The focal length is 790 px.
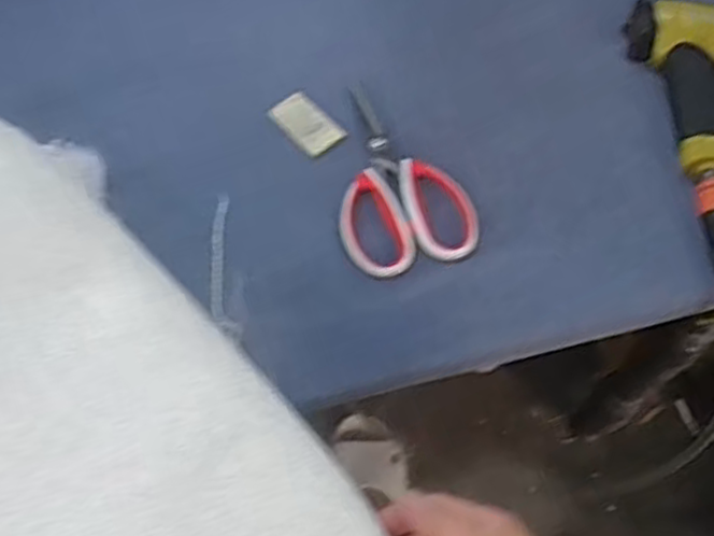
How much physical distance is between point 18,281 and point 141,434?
125mm

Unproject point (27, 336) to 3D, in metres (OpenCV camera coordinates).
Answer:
(-0.193, 0.040, 0.469)

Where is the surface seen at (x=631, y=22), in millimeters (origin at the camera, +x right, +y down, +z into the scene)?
(251, -224, 708)

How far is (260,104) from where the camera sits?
2.261 ft

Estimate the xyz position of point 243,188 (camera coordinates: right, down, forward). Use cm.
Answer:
(-9.1, -6.4, 63.7)

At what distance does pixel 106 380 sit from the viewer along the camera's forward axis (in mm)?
457

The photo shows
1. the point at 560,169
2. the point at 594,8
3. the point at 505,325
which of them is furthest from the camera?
the point at 594,8

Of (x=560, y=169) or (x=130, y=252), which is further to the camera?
(x=560, y=169)

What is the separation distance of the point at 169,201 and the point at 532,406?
92.8 centimetres

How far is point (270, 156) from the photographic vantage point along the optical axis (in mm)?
657

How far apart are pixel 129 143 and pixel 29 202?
0.169 metres

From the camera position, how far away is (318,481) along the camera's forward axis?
43.7 centimetres

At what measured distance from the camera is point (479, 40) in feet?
2.391

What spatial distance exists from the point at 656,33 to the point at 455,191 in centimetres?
24.4

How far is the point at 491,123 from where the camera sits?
2.246ft

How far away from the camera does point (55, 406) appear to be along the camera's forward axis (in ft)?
1.469

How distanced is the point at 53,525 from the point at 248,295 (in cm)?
22.0

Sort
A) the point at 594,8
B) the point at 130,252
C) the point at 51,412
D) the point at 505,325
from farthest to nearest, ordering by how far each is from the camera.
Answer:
the point at 594,8 > the point at 505,325 > the point at 130,252 > the point at 51,412

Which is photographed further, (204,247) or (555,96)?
(555,96)

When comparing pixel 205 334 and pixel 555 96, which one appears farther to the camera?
pixel 555 96

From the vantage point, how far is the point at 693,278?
1.968ft

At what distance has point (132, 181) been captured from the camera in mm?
634

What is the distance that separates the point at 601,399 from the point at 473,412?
0.237 m
